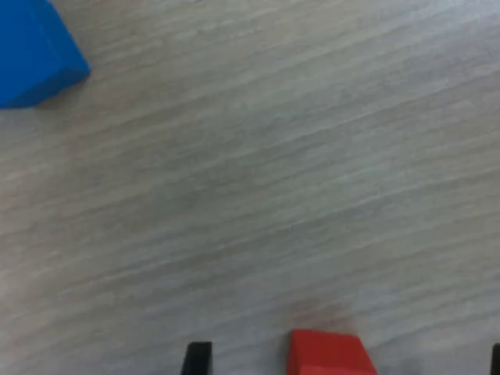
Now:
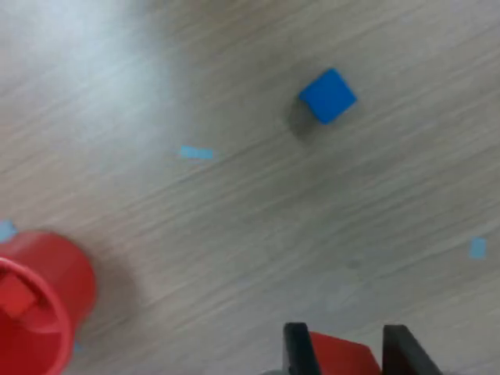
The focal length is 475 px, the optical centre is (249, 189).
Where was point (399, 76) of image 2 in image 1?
[190, 45]
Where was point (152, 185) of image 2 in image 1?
out of view
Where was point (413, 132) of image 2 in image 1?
[210, 158]
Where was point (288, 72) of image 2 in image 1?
out of view
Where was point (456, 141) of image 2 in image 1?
[288, 188]
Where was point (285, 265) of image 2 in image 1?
out of view
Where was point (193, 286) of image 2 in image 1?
out of view
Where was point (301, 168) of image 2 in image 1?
out of view
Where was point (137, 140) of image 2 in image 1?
out of view
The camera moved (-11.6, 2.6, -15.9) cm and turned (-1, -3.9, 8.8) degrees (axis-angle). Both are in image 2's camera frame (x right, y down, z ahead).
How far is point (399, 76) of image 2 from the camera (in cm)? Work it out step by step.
In image 1: (190, 45)
Lens distortion: small
Corrected for the turn = (190, 45) rotated by (1, 3.9, -8.8) degrees = (200, 45)
Shift in x = 200 - 399 = -199 px
Pixels from centre = 200 - 249 = -49 px
Depth = (focal length · move right - pixels from centre · move ahead) / shift = (475 · (-11.6) - (-49) · (-15.9)) / (-199) = (-5510 - 779.1) / (-199) = -6289.1 / (-199) = 31.6 cm
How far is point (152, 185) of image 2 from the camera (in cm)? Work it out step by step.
In image 1: out of view, so can't triangulate
Estimated depth ≈ 33.9 cm
